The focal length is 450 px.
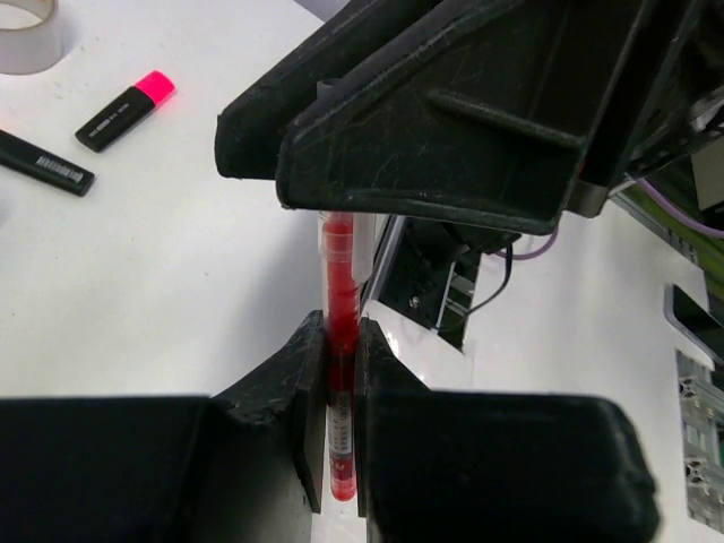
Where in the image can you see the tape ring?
(25, 29)

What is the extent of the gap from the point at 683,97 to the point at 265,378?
7.50 inches

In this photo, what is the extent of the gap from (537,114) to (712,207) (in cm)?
344.9

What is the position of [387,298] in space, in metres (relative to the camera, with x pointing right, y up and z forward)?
(0.026, -0.023, 0.458)

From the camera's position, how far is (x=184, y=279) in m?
0.383

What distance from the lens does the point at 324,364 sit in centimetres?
10.7

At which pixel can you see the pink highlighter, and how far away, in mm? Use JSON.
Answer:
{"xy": [123, 109], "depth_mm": 400}

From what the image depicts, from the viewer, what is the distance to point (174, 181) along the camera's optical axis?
41.2 centimetres

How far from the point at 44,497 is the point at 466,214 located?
0.093 m

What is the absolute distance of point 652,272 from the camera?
73.1cm

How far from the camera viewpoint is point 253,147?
0.288 ft

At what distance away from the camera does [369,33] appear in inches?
3.72

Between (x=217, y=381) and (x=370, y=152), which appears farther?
(x=217, y=381)

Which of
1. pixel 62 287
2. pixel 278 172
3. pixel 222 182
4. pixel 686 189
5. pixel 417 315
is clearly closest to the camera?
pixel 278 172

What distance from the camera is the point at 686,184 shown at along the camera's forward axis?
288.0 centimetres

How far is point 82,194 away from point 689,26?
0.405 metres

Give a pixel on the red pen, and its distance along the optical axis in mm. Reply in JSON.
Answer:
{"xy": [339, 272], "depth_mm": 112}

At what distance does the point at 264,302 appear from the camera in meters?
0.408

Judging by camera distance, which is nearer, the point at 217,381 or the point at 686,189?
the point at 217,381

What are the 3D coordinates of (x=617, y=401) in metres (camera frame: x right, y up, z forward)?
(0.333, -0.164, 0.575)
